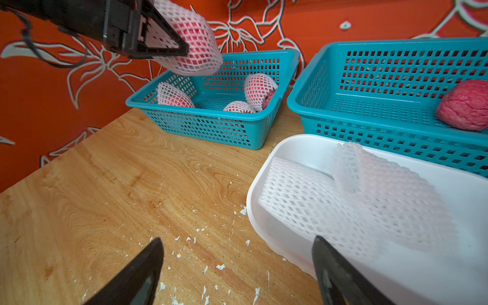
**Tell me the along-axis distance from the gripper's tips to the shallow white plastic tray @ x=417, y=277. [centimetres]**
Something like 4.3 centimeters.

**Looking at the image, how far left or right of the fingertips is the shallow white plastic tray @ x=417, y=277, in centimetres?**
About 18.7 centimeters to the right.

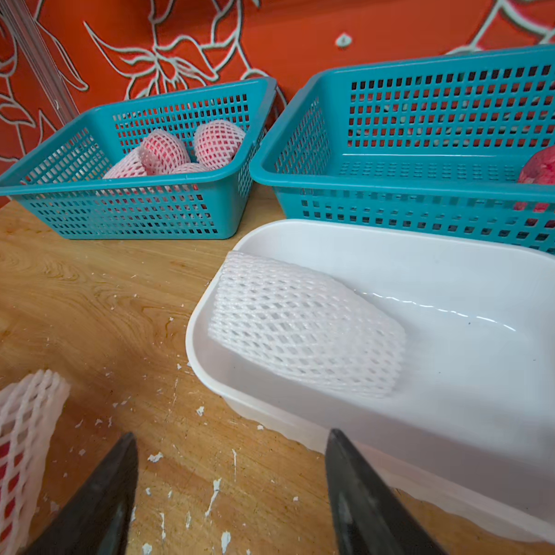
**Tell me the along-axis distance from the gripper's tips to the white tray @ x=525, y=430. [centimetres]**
Something like 7.2 centimeters.

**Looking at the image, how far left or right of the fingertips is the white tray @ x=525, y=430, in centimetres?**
About 18.3 centimeters to the right.

